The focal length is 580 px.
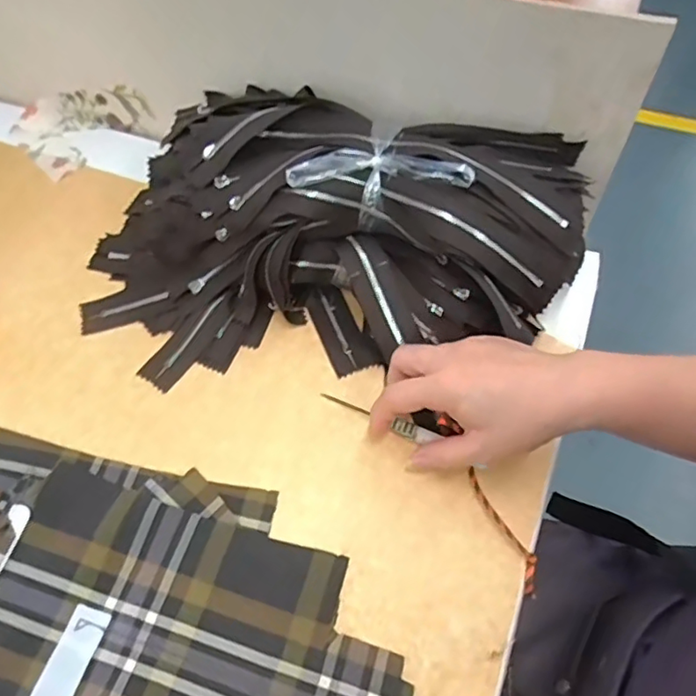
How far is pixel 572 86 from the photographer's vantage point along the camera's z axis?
0.39 meters

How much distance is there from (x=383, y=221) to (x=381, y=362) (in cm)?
10.6

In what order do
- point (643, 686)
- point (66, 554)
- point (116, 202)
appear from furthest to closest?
1. point (116, 202)
2. point (66, 554)
3. point (643, 686)

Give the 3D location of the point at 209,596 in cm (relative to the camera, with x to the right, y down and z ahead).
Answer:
(-8.7, 15.7, 36.7)

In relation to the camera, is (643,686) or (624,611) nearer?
(643,686)

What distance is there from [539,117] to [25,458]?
1.466 ft

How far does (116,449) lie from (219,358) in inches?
3.93

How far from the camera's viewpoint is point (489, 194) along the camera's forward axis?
1.322ft

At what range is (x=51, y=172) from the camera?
1.874 ft

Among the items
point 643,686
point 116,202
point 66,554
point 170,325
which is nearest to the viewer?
point 643,686

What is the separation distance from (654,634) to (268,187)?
0.38m

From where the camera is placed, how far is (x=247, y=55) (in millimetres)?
495

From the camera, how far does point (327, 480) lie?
0.40 m

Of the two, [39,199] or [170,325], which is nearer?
[170,325]

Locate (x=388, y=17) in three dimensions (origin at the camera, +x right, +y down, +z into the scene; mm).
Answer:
(29, -236, 415)

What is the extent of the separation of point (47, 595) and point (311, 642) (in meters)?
0.17

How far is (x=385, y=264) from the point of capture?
1.406ft

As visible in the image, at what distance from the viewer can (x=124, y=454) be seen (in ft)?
1.38

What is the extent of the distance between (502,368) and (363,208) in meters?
0.15

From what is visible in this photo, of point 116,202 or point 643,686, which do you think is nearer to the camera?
point 643,686

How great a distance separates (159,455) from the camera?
41.8 centimetres

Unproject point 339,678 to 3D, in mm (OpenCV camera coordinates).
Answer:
(-5, 194, 340)

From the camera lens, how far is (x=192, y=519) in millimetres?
392
